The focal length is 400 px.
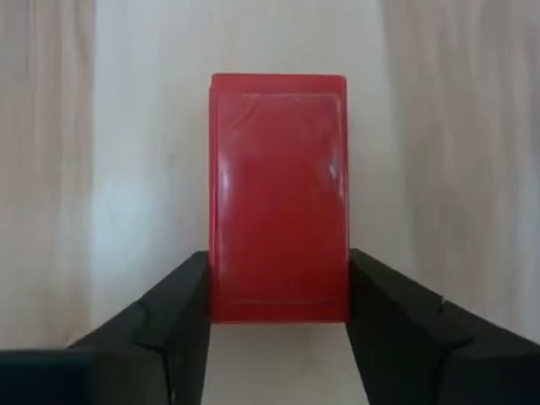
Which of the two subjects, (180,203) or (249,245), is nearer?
(249,245)

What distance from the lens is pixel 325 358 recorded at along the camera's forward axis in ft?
0.407

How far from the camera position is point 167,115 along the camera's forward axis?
127mm

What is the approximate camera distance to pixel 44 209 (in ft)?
0.392

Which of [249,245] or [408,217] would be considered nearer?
[249,245]

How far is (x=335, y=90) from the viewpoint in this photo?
9.9cm

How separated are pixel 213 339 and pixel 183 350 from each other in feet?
0.171

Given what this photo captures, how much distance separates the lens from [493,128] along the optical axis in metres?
0.137

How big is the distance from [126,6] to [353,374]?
0.140m

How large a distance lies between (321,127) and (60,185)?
0.083m

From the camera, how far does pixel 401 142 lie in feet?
0.438

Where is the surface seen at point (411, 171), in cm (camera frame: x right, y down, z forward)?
(4.6, -1.0, 13.3)

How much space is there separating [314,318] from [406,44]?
0.098 metres

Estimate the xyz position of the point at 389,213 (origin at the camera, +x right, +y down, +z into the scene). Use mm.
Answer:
(38, 4, 131)

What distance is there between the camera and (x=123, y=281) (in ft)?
0.394

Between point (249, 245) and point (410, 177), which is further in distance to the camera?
point (410, 177)

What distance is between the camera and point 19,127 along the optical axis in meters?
0.121
